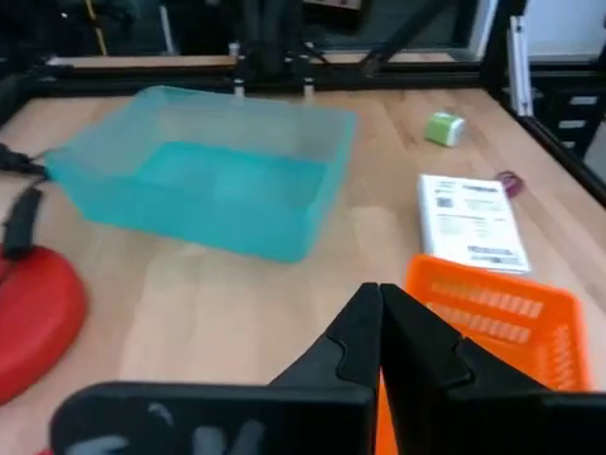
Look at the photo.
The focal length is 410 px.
Input: At what distance from the camera does point x=80, y=157 appear?
1) 85.4 cm
2) 40.2 cm
Output: 2) 40.2 cm
Input: Which is the more faraway one, point x=27, y=129 or point x=51, y=272?
1) point x=51, y=272
2) point x=27, y=129
Output: 2) point x=27, y=129
Input: What is the Euclidean distance between point x=51, y=272 and point x=393, y=305?
1) 21.3 cm
2) 47.7 cm
3) 71.3 cm
4) 31.8 cm
Output: 4) 31.8 cm
Input: Straight-line distance, point x=80, y=157 to point x=27, y=129?
1) 10.6 cm
2) 21.9 cm
Output: 2) 21.9 cm
Input: Where along the depth axis is point x=375, y=162, counting from the camera?
1) 167.2 cm
2) 49.5 cm
3) 91.0 cm
4) 307.3 cm
Output: 2) 49.5 cm
